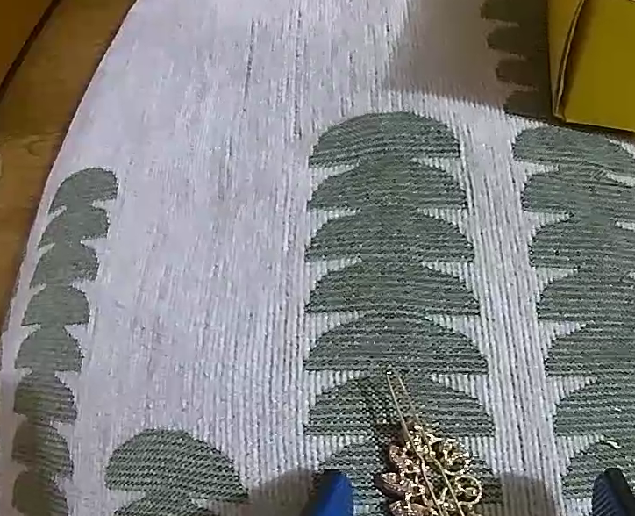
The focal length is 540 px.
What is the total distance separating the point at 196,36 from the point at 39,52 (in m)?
0.918

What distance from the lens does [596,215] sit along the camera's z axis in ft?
0.492

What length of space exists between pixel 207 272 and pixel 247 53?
9.2 centimetres

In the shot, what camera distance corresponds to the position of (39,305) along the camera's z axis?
0.620 ft

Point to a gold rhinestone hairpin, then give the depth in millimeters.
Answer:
(432, 494), 119 millimeters

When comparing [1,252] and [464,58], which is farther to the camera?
[1,252]

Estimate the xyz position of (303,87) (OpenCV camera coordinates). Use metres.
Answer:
(-0.007, -0.060, 0.186)

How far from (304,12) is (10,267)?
72.6 cm

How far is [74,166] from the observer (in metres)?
0.219

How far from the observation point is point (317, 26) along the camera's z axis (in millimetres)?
197

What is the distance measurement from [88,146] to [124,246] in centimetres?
6.9

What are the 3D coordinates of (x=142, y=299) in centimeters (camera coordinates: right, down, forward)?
(-5.6, 1.1, 16.6)

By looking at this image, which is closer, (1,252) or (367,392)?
(367,392)

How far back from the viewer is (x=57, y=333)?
0.176 metres

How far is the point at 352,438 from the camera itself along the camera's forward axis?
12.9cm

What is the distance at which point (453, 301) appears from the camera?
0.144 m

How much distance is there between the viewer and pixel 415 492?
11.9 centimetres

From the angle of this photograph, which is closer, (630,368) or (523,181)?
(630,368)
